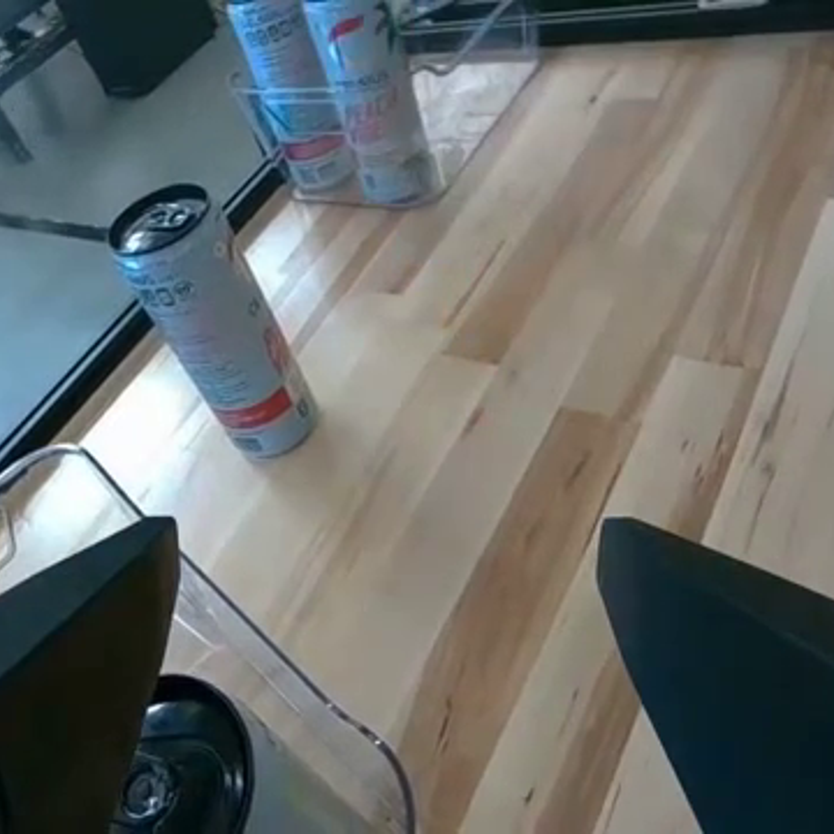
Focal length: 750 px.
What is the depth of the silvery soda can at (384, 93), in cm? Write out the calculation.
Real size ≈ 5.3 cm
Opposite edges: (338, 109), (410, 85)
Size in the image = √((410 - 338)² + (109 - 85)²) = 76 px
Distance from the camera = focal length · real size / size in the image = 750 · 5.3 / 76 = 52.3 cm
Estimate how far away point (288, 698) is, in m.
0.348
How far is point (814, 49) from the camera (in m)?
0.541
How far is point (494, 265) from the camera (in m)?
0.500
